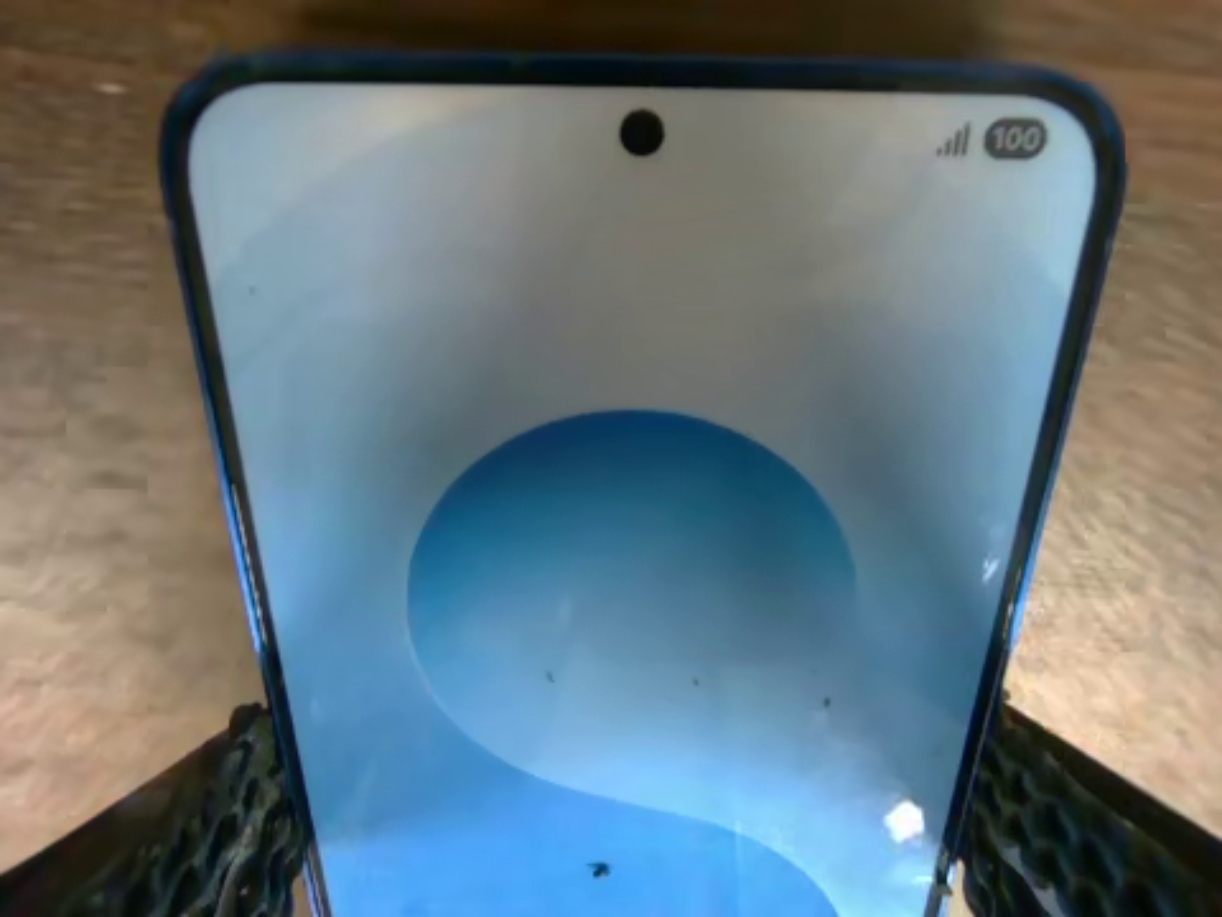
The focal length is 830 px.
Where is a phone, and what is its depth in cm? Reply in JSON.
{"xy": [640, 314], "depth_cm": 6.5}
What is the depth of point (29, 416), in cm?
8.5
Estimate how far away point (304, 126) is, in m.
0.06
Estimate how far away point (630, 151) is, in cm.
6.1
